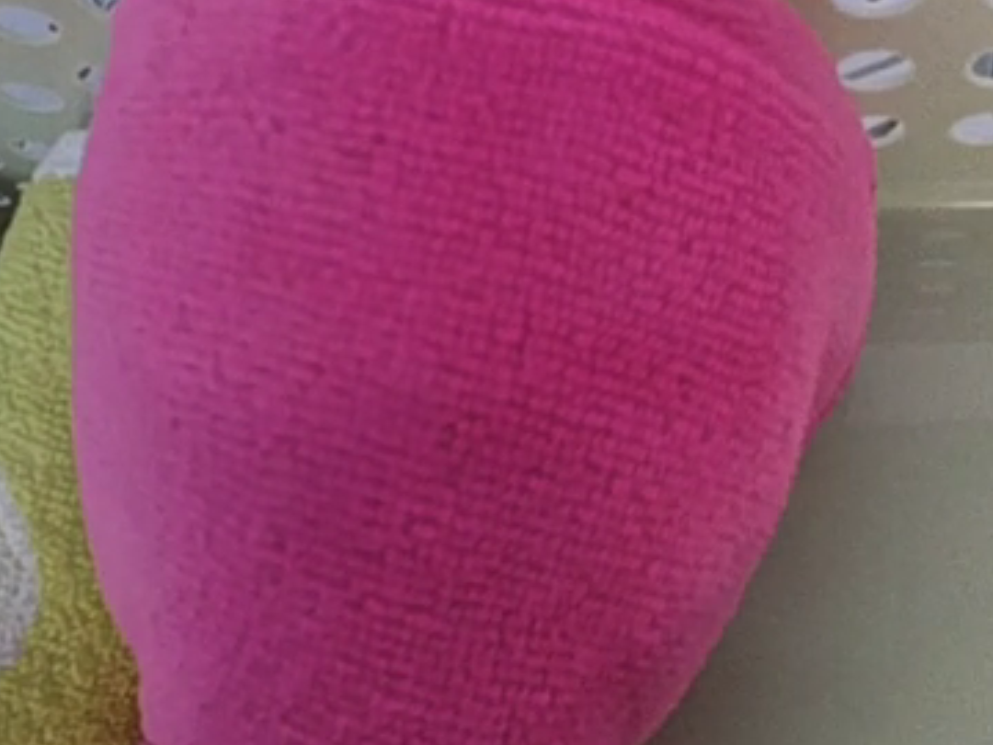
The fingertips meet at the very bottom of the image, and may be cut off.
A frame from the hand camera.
(1) alignment move for the towel at (475,219)?
A. 0.5 cm right, then 6.5 cm down B. 0.5 cm right, then 6.5 cm up
Solution: B
(2) In the wrist-mounted camera's picture, how far above or below the tool's aim does the cloth at (9,740) appear?
Solution: 0.5 cm down
(3) Which way should the end effector shift to line up with the perforated basket at (988,685), left or right?
A. right B. left
Solution: A
(4) For alignment with the cloth at (9,740), what lateral step should the arm take?
A. 4.5 cm left B. 4.5 cm right
Solution: A
(5) wrist camera vertical offset from the gripper axis to the perforated basket at (988,685)
Solution: 0.4 cm down
